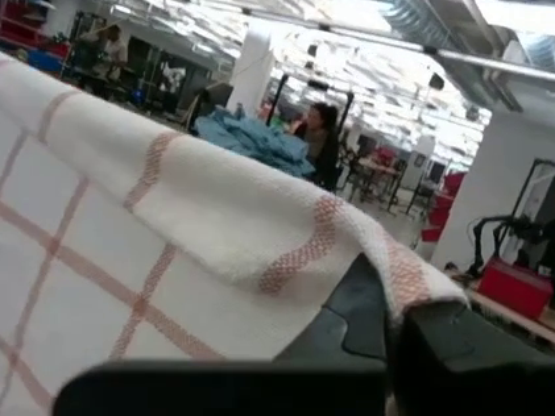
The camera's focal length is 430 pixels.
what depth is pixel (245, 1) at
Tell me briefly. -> 527 cm.
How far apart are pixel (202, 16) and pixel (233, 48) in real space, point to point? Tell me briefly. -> That's roughly 54 cm.
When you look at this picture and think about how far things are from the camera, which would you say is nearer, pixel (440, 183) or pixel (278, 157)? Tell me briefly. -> The nearer one is pixel (278, 157).
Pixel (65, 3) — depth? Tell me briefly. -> 550 cm from the camera.
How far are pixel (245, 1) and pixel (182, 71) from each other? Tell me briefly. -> Somewhere around 117 cm.
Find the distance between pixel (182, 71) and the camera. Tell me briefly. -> Pixel (182, 71) sits about 543 cm away.
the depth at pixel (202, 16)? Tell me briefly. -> 538 cm, roughly.
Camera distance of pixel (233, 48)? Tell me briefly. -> 541 cm or so.
